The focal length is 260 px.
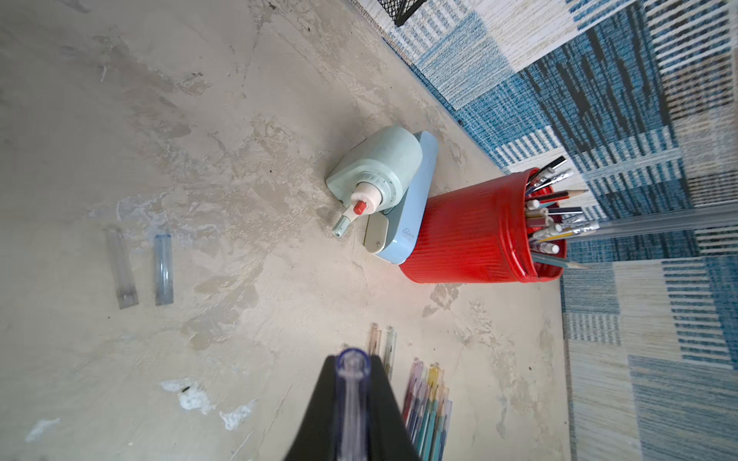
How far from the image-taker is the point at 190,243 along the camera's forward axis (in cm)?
20.1

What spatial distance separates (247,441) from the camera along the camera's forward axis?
200 mm

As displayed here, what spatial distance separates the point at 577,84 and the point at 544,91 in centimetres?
4.5

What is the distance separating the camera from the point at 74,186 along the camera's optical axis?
0.168 m

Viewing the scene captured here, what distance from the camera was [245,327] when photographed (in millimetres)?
213

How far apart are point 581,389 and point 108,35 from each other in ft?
3.220

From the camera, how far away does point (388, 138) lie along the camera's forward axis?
24.0cm

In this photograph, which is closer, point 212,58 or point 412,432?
point 212,58

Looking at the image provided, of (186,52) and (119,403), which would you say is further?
(186,52)

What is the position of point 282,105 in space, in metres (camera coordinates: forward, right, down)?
(0.271, -0.078, -0.117)

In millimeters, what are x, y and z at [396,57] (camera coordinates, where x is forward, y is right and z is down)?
(415, 64, -251)

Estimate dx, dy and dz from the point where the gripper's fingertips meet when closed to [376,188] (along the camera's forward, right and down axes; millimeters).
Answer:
(132, 17, -80)

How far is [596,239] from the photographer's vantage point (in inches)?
27.60

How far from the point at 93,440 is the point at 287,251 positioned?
0.162m

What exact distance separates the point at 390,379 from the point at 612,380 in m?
0.648

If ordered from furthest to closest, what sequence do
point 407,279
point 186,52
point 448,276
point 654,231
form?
point 654,231 > point 407,279 > point 448,276 > point 186,52

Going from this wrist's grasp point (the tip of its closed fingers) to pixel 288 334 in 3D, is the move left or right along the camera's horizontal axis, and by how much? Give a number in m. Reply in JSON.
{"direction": "left", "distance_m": 0.062}

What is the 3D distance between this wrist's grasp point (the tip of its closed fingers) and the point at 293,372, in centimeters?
16.3

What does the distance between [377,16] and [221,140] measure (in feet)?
1.046

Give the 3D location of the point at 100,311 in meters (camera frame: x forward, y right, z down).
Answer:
(0.165, -0.163, 0.053)

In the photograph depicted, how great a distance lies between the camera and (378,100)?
36.8 cm

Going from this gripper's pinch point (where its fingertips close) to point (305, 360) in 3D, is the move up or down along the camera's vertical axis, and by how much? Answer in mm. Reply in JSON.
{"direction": "down", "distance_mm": 67}

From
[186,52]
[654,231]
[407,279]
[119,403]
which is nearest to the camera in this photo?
[119,403]

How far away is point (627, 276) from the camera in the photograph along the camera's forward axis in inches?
24.88

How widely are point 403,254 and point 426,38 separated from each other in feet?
1.122

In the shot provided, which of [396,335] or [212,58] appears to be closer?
[212,58]

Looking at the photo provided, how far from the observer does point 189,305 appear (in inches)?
7.59
